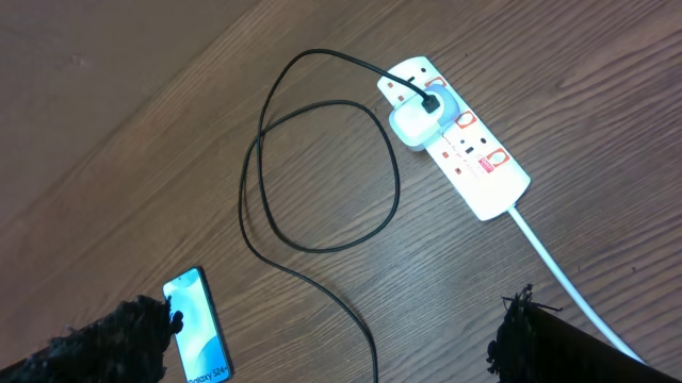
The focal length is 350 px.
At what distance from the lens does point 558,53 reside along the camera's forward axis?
372 mm

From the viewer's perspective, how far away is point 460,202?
15.21 inches

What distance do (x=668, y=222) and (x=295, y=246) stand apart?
1.264 ft

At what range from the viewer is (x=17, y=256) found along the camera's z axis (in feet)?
2.175

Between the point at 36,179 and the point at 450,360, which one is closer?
the point at 450,360

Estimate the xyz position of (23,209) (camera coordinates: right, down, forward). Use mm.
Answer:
(-614, 37, 669)

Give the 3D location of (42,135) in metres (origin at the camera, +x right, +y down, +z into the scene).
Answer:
(-0.483, -0.089, 0.559)

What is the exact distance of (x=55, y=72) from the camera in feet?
1.599

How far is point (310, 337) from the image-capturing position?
426 millimetres

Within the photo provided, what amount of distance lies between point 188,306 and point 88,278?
231mm

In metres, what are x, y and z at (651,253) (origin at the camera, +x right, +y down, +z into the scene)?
(0.292, 0.059, 0.318)

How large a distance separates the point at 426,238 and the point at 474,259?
5.5 centimetres

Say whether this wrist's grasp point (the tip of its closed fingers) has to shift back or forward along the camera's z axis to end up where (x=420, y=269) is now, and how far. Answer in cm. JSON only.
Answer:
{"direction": "forward", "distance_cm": 29.7}

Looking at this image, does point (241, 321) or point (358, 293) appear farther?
point (241, 321)

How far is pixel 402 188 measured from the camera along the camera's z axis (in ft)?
1.354

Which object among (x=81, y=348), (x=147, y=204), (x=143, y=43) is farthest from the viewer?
(x=147, y=204)

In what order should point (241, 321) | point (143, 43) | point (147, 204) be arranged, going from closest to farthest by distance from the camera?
1. point (241, 321)
2. point (143, 43)
3. point (147, 204)

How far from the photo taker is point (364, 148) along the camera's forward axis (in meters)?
0.438

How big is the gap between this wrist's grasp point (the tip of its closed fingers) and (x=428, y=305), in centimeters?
31.9

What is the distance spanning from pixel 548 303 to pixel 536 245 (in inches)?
2.30

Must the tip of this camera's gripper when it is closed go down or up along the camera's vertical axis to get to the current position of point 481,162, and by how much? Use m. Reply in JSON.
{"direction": "up", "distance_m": 0.064}

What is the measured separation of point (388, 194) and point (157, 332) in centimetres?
34.8

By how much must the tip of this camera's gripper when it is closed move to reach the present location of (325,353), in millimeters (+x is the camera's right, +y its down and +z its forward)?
(-15, 163, 321)

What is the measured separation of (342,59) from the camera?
469 millimetres

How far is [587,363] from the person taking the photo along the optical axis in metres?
0.064

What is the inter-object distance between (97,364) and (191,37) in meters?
0.574

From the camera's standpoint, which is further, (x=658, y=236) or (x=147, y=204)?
(x=147, y=204)
